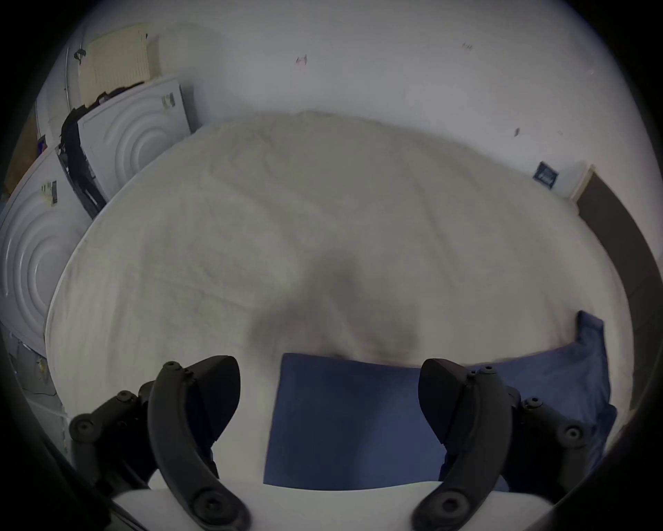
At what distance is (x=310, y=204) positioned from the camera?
10.01 inches

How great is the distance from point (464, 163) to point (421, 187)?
0.964 feet

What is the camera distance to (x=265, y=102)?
2.194 feet

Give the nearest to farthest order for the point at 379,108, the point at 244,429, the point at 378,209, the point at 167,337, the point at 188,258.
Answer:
the point at 244,429, the point at 167,337, the point at 188,258, the point at 378,209, the point at 379,108

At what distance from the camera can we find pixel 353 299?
17.9 cm

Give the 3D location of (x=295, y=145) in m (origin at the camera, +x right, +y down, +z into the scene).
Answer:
(-0.082, -0.275, 0.388)

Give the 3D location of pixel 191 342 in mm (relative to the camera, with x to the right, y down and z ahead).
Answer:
(-133, 72, 146)

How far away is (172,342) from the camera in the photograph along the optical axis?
0.471 feet

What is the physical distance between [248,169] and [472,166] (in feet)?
1.922

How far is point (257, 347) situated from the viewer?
151 mm

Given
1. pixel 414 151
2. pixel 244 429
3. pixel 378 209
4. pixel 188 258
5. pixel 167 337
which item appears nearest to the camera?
pixel 244 429

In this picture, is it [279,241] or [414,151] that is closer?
[279,241]

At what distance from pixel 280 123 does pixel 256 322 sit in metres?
0.628

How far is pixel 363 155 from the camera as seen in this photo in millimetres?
369

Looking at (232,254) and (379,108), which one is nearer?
(232,254)

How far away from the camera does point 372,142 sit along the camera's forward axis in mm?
426

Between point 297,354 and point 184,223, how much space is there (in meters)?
0.247

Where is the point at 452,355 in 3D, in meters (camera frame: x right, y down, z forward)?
(0.112, 0.083, 0.148)

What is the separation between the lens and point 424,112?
1.939ft

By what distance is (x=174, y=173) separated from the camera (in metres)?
0.332

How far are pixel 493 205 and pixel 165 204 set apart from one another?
2.106ft

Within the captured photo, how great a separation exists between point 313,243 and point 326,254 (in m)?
0.021

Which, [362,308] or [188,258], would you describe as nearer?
[362,308]
